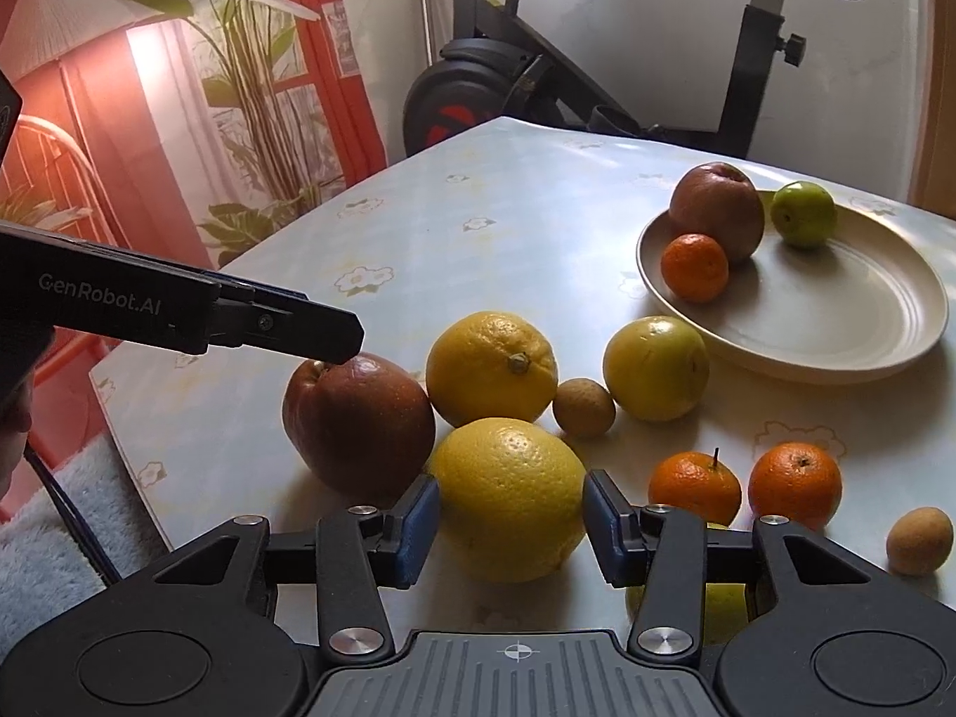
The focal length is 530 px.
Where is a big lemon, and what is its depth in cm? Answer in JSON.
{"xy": [510, 483], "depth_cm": 13.4}
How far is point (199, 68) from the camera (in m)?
0.58
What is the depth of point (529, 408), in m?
0.21
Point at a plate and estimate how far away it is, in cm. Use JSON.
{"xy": [853, 308], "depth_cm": 26.5}
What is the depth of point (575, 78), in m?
0.86
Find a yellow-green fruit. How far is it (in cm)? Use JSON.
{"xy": [655, 363], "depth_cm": 21.2}
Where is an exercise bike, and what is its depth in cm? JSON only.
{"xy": [499, 67], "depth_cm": 92.5}
